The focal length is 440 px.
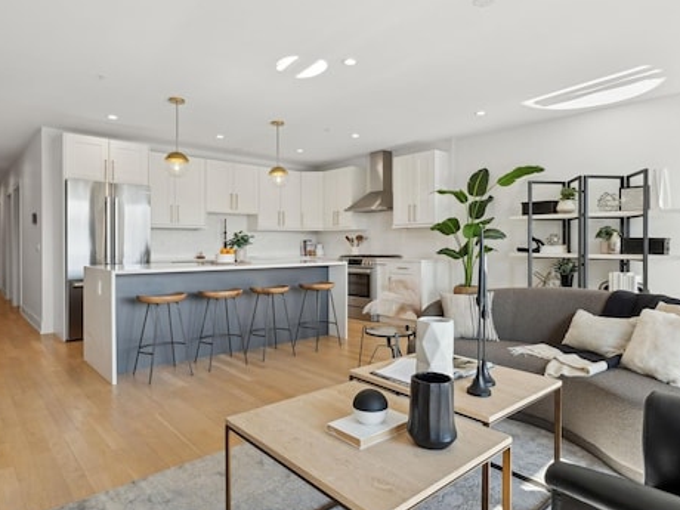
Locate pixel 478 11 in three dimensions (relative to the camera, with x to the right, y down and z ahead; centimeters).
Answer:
(87, -154, 280)

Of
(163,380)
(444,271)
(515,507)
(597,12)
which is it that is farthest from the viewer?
(444,271)

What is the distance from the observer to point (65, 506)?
1.98 m

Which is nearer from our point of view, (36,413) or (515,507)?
(515,507)

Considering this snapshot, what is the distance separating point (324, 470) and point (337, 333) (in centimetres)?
416

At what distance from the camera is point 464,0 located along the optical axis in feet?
8.79

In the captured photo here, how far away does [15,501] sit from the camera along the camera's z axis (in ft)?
6.61

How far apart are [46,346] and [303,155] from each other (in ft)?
15.3

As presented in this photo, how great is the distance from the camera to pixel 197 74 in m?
3.87

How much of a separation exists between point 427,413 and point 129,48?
338 cm

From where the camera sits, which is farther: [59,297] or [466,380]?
[59,297]

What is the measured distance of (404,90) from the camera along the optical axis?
431 cm

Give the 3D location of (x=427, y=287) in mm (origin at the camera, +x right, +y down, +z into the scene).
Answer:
(1236, 456, 6272)

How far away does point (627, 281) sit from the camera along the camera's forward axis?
4341mm

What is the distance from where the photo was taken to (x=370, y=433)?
4.62 ft

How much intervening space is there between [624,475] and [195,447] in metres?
2.26

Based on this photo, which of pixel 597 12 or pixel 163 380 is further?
pixel 163 380

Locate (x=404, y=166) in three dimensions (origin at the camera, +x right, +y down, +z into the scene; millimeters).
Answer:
(952, -1321, 6595)

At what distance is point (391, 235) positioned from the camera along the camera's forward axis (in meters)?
7.27

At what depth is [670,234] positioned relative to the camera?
4.60 metres

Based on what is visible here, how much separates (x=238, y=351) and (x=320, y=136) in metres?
3.15

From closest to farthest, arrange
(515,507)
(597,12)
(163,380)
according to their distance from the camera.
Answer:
(515,507), (597,12), (163,380)

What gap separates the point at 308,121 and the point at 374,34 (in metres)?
2.39
